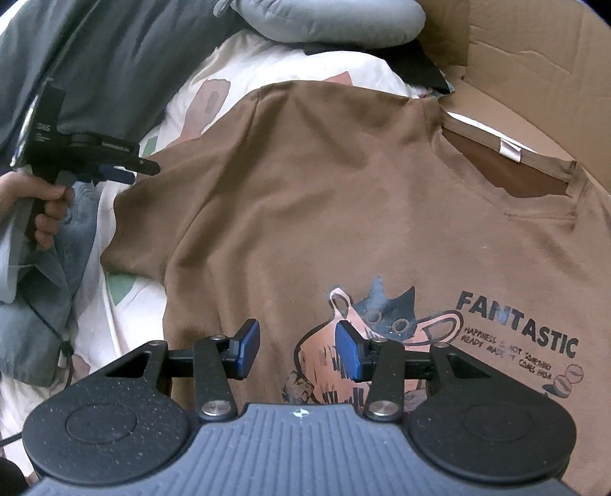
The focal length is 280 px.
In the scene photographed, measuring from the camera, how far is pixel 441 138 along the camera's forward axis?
0.239 meters

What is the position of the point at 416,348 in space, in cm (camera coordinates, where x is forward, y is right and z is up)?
(17.0, 7.5, -5.9)

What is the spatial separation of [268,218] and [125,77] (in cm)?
34.1

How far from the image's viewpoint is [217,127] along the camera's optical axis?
0.937ft

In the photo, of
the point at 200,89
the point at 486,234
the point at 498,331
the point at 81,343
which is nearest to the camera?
the point at 498,331

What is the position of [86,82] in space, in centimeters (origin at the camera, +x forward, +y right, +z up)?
(27.2, -32.4, 26.6)

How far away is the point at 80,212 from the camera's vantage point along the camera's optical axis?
299 millimetres

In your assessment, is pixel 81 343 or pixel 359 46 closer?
pixel 81 343

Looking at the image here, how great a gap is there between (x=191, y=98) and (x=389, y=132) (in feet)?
0.926

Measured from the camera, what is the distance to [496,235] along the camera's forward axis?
189 millimetres

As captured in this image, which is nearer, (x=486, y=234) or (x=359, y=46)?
(x=486, y=234)

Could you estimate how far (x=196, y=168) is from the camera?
267 millimetres

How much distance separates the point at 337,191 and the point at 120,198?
0.225 metres

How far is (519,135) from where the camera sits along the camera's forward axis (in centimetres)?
27.1

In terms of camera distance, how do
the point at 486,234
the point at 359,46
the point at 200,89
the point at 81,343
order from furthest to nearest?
the point at 200,89
the point at 359,46
the point at 81,343
the point at 486,234

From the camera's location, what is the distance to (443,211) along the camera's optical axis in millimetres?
209

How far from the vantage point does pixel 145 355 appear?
7.7cm

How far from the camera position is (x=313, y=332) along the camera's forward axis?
0.619 feet

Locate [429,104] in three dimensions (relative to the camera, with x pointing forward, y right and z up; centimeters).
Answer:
(24.7, 13.5, 16.3)

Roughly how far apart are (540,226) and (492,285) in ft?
0.267

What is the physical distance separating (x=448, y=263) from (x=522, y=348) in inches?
3.38

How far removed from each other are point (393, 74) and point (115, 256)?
36.8 cm

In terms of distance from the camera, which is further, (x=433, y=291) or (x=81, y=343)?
(x=81, y=343)
